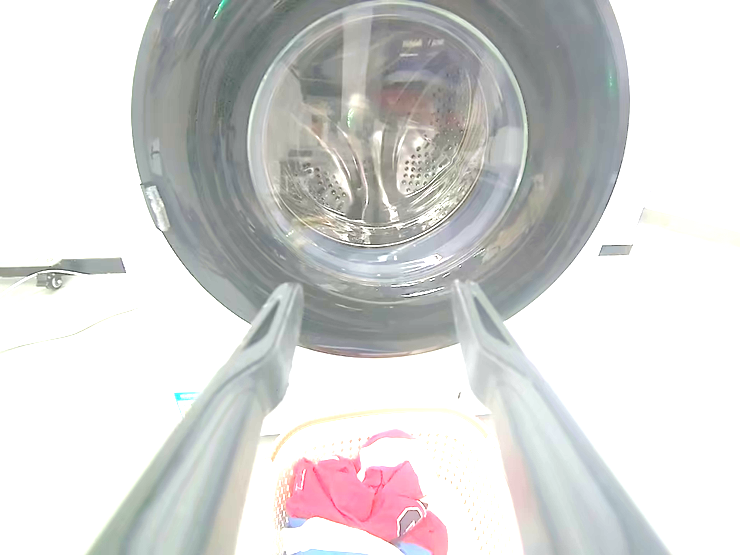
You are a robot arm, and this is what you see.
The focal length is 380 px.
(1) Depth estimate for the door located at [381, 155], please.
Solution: 44.3 centimeters
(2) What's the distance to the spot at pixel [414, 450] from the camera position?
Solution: 54.1 centimeters
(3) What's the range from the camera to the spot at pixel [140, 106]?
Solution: 33.0 centimeters
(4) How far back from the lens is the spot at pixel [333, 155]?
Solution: 43.7 centimeters
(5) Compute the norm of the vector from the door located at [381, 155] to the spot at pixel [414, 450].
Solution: 40.6 centimeters
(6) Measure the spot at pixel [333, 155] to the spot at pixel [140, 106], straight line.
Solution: 18.9 centimeters
